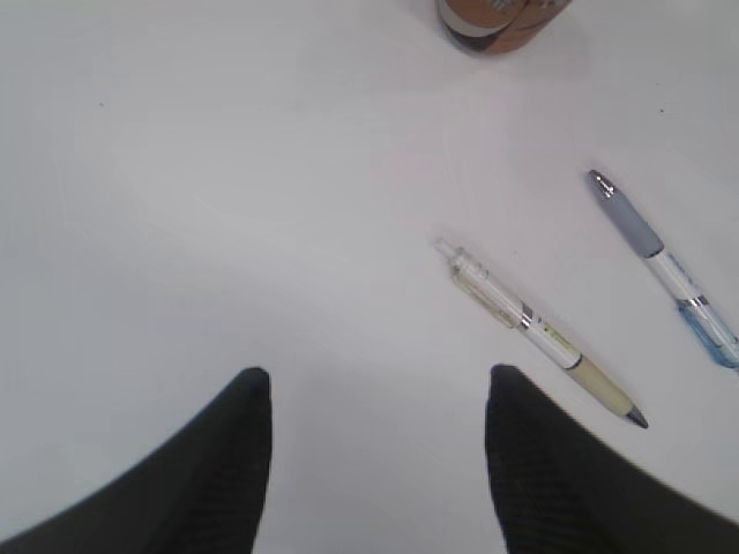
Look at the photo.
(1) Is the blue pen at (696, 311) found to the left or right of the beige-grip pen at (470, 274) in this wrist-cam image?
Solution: right
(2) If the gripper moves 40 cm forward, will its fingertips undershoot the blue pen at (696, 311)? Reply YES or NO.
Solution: NO.
